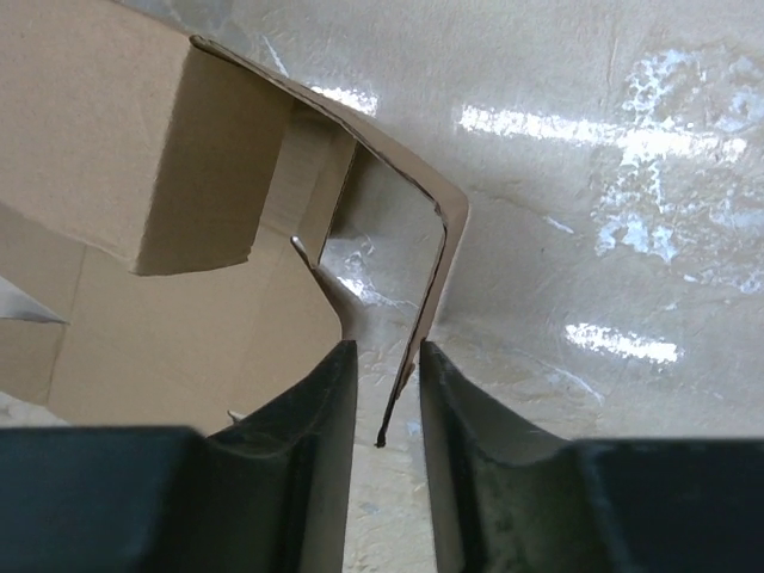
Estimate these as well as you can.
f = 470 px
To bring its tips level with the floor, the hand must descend 0.061 m.
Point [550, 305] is 0.000 m above the floor.
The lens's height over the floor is 0.197 m.
